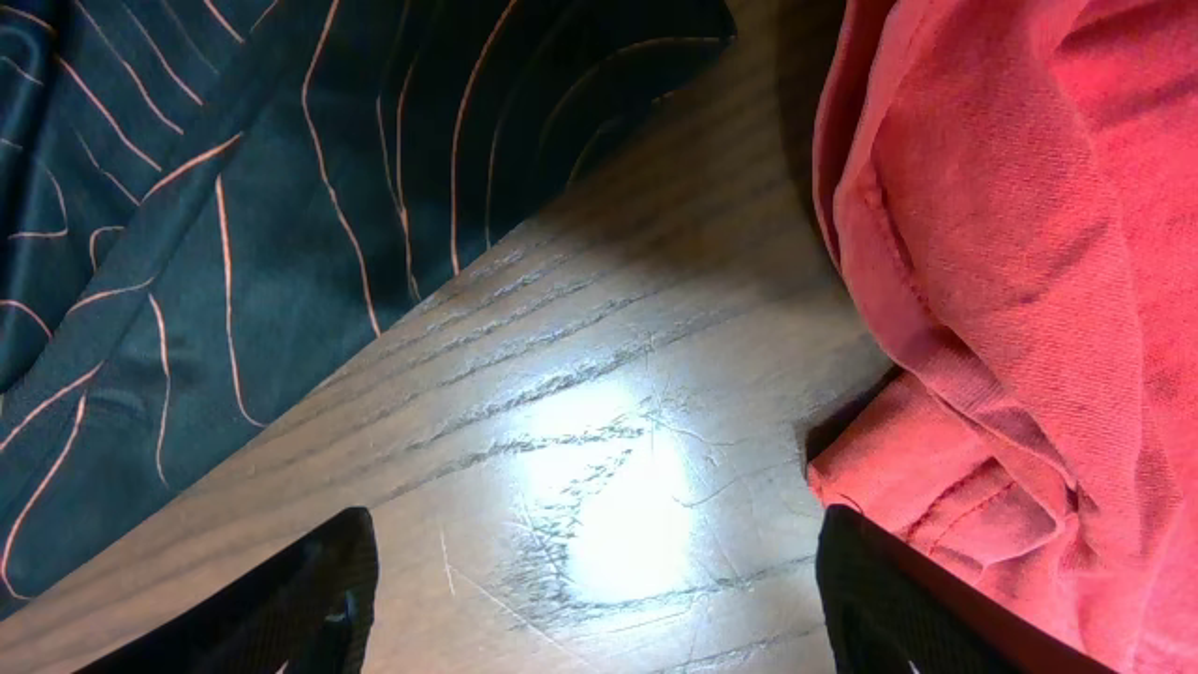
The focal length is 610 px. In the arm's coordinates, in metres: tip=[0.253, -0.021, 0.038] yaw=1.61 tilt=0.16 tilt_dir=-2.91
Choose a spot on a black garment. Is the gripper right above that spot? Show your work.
Black garment: at (276, 156)
Where the gripper would land: (601, 417)
Error right in the image: about -0.066 m
Error up in the image: about 0.061 m
Image right, in the arm's axes = (cos(yaw), sin(yaw)) = (cos(1.61), sin(1.61)) = (-0.039, 0.999)
Image up, in the arm's axes = (-sin(yaw), cos(yaw)) = (-0.999, -0.039)
Move = error right * image right + error up * image up = -0.066 * (-0.039, 0.999) + 0.061 * (-0.999, -0.039) = (-0.058, -0.068) m
Goal = tip + move = (0.253, -0.021) + (-0.058, -0.068) = (0.195, -0.089) m
Distance to move = sqrt((-0.058)^2 + (-0.068)^2) = 0.089 m
Lined up (within 0.02 m)? 0.089 >= 0.02, so no
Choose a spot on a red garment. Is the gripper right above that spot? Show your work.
Red garment: at (1008, 122)
Where the gripper would land: (601, 417)
Error right in the image: about 0.073 m
Error up in the image: about 0.067 m
Image right, in the arm's axes = (cos(yaw), sin(yaw)) = (cos(1.61), sin(1.61)) = (-0.039, 0.999)
Image up, in the arm's axes = (-sin(yaw), cos(yaw)) = (-0.999, -0.039)
Move = error right * image right + error up * image up = 0.073 * (-0.039, 0.999) + 0.067 * (-0.999, -0.039) = (-0.070, 0.070) m
Goal = tip + move = (0.253, -0.021) + (-0.070, 0.070) = (0.183, 0.049) m
Distance to move = sqrt((-0.070)^2 + 0.070^2) = 0.099 m
Lined up (within 0.02 m)? 0.099 >= 0.02, so no
